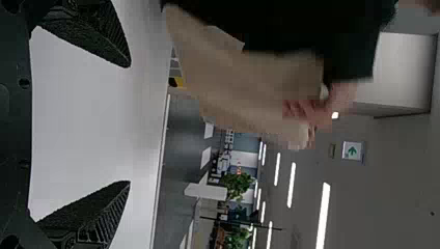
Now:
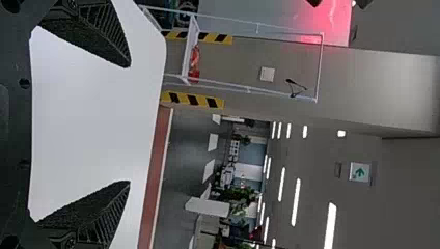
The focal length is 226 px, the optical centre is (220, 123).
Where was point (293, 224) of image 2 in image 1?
[289, 206]
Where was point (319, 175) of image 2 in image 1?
[313, 158]
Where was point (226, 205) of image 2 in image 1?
[224, 190]
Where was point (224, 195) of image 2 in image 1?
[221, 182]
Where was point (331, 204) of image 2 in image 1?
[325, 184]
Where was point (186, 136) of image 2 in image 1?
[182, 126]
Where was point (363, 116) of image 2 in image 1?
[355, 95]
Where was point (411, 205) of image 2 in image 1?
[399, 179]
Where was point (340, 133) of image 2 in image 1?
[334, 115]
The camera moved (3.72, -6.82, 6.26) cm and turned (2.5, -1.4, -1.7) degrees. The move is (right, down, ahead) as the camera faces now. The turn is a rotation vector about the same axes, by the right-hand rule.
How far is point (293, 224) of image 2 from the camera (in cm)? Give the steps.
Same point in image 1: (289, 206)
Lens distortion: small
With the camera's turn undone = (289, 206) rotated by (-2.5, 1.4, 1.7) degrees = (294, 220)
Disparity in y = 220 - 224 = -4 px, too small to triangulate
Depth ≈ 613.2 cm
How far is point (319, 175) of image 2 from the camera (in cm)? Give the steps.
Same point in image 1: (313, 158)
Lens distortion: small
With the camera's turn undone = (313, 158) rotated by (-2.5, 1.4, 1.7) degrees = (319, 171)
Disparity in y = 171 - 175 = -4 px, too small to triangulate
Depth ≈ 474.6 cm
